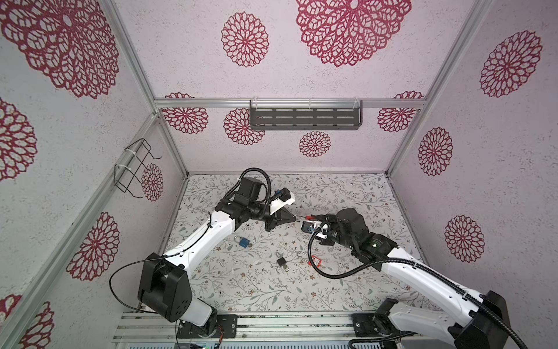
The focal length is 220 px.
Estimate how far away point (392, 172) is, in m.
1.26
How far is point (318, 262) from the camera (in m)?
0.89
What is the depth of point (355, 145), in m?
1.16
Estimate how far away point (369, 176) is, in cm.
123.1
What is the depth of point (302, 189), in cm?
116.4
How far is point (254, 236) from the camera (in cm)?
98.7
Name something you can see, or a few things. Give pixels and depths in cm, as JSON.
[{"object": "black padlock", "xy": [281, 261], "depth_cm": 90.7}, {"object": "blue padlock", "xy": [244, 242], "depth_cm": 95.7}]
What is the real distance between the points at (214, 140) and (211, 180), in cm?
22.7
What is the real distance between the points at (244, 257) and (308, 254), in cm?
39.3
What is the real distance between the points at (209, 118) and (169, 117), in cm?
18.3
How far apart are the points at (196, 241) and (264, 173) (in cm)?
25.7
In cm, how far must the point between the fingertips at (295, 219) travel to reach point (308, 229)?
11.5
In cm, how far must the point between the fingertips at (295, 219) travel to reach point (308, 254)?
15.2
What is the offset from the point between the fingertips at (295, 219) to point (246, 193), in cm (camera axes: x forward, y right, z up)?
-11.4, -15.2, 8.8
